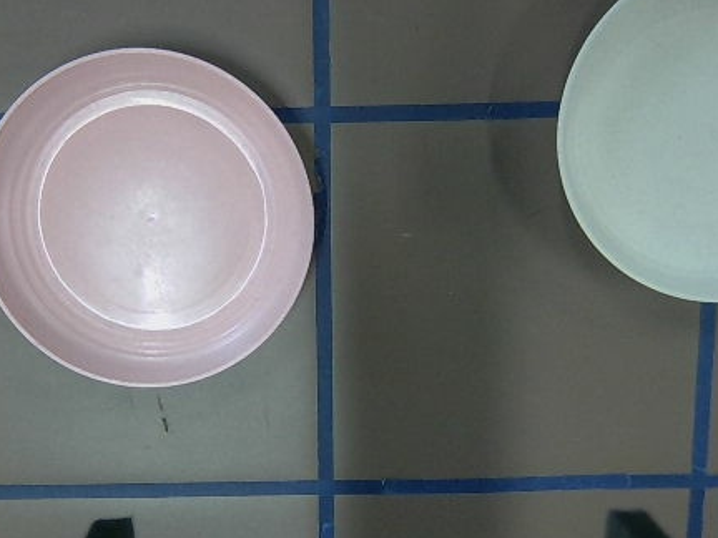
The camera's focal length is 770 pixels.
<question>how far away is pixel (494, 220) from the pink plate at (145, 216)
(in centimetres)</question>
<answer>21.6 centimetres.</answer>
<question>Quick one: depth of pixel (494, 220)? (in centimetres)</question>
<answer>48.4 centimetres.</answer>
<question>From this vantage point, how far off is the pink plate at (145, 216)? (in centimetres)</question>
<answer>46.8 centimetres.</answer>
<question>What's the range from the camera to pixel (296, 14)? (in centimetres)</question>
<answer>45.6 centimetres.</answer>
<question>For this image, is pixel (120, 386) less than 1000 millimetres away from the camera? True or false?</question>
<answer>True.</answer>
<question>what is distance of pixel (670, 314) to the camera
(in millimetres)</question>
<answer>501 millimetres.</answer>
